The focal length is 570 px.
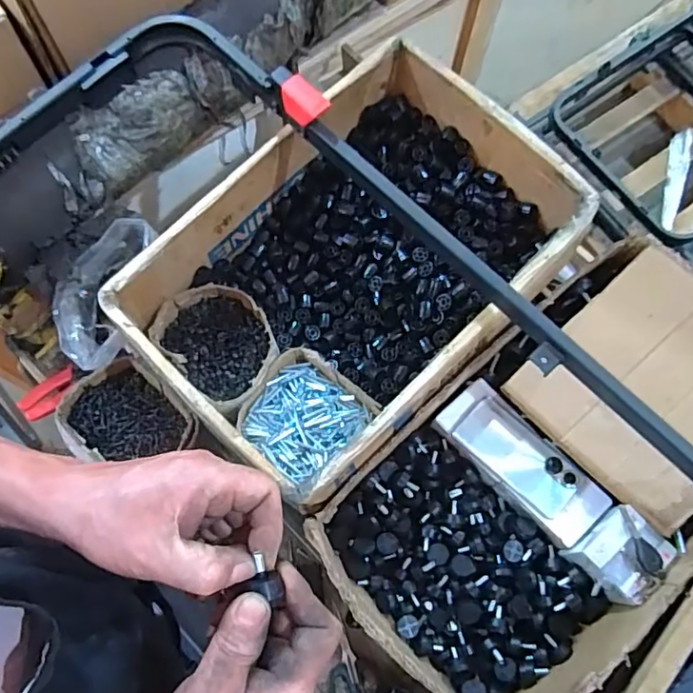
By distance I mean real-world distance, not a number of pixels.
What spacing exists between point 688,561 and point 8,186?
0.90 meters

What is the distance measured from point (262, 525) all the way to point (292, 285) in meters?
0.53

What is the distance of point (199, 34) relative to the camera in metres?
0.76

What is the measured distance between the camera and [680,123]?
5.744ft

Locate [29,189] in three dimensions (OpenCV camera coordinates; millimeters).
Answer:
(-388, -186, 718)

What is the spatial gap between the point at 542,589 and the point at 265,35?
790 millimetres

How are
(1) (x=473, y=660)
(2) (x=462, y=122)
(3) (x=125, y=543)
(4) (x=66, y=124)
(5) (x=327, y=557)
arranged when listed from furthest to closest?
(2) (x=462, y=122), (4) (x=66, y=124), (1) (x=473, y=660), (5) (x=327, y=557), (3) (x=125, y=543)

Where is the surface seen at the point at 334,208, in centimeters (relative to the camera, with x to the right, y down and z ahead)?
(-1.8, -18.5, 83.2)

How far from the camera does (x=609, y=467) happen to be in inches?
26.87

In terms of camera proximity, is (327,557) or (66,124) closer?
(327,557)

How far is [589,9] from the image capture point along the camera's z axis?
2.01m

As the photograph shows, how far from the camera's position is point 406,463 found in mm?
718

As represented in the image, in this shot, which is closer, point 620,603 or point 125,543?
point 125,543

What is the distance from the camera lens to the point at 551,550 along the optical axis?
69.4 centimetres

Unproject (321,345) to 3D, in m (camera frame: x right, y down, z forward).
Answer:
(-0.036, 0.004, 0.802)

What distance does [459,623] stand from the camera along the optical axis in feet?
2.20

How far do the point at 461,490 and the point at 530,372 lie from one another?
17.1cm

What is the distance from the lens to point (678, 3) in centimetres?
181.0

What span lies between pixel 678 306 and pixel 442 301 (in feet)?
0.92

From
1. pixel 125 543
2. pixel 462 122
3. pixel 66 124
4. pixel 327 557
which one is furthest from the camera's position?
pixel 462 122

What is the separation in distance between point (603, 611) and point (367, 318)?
1.549 ft

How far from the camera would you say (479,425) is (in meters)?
0.72

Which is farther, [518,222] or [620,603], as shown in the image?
[518,222]
